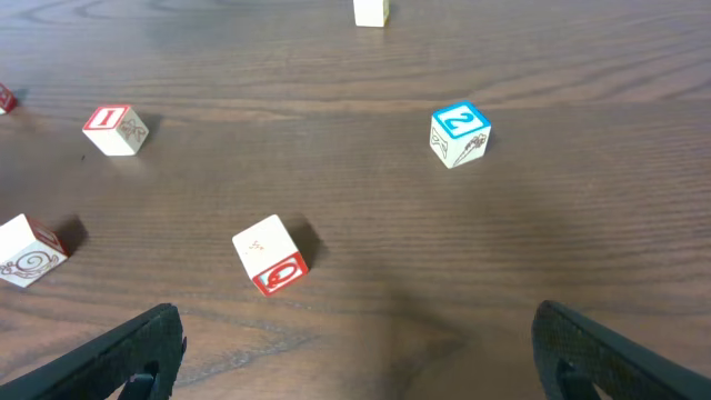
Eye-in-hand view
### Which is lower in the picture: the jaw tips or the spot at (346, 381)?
The spot at (346, 381).

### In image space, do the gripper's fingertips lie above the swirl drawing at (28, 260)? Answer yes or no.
No.

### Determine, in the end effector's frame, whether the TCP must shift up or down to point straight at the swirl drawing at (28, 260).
Down.

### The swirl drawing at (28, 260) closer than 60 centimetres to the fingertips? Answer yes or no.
Yes.

